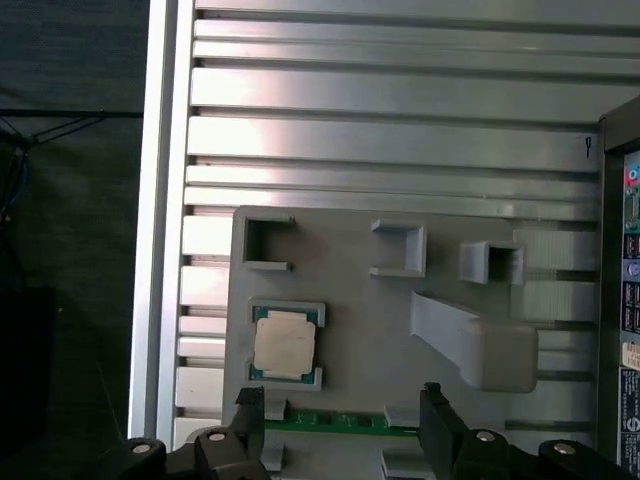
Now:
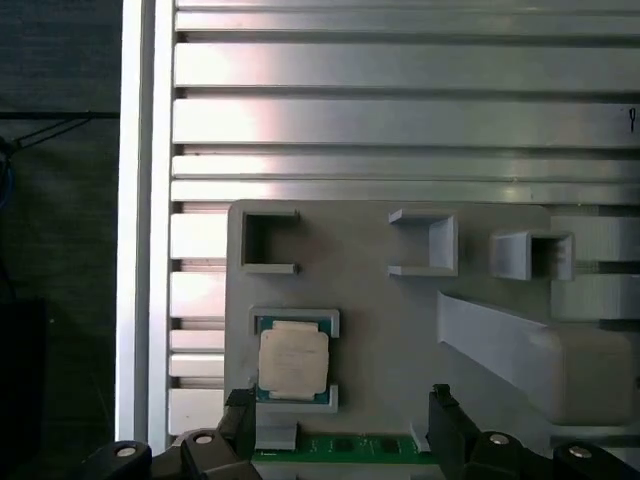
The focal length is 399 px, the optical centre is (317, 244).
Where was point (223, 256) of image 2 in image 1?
[227, 254]
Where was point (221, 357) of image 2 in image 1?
[222, 341]
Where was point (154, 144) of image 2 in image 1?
[171, 155]
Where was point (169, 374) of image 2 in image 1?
[177, 354]
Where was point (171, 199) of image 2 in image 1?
[184, 203]
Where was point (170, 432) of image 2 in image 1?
[176, 404]
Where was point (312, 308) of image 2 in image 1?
[302, 301]
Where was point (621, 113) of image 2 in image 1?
[579, 141]
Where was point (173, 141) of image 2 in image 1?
[187, 153]
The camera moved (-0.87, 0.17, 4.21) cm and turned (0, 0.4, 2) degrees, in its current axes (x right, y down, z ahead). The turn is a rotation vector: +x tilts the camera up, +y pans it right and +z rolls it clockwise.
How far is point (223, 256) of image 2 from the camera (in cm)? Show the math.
In image 1: (227, 254)
Lens distortion: small
Without the rotation = (227, 254) rotated by (0, -0.4, -2) degrees = (224, 257)
Disparity in x = 224 − 223 = 1 px, too small to triangulate
Depth ≈ 27.3 cm
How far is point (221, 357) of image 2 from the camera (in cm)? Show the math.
In image 1: (222, 341)
Lens distortion: small
Without the rotation = (222, 341) rotated by (0, -0.4, -2) degrees = (223, 344)
Disparity in y = 344 − 357 = -13 px
Pixels from centre = 344 − 244 = 100 px
Depth = (focal length × move down − pixels from centre × move ahead) / disparity = (399 × 0.17 − 100 × 4.21) / (-13) = (67.83 − 421) / (-13) = -353.17 / (-13) = 27.2 cm
